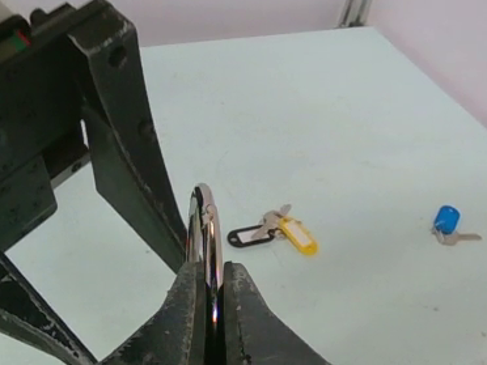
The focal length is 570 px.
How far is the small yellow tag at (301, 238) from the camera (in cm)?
57.0
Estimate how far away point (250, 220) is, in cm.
56.8
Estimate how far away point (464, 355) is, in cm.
49.6
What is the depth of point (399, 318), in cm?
51.4
